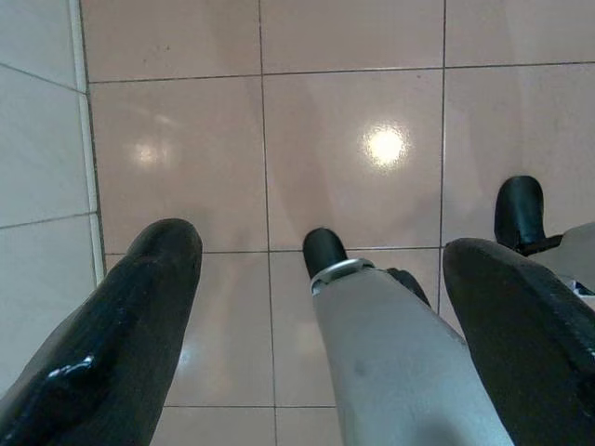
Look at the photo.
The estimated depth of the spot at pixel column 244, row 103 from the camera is 631 mm.
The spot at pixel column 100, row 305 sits 63 mm from the camera.
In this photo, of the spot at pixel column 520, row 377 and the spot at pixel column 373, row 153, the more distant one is the spot at pixel column 373, row 153.
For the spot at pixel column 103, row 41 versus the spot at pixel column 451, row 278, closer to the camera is the spot at pixel column 451, row 278.
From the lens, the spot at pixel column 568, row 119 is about 622 mm away.
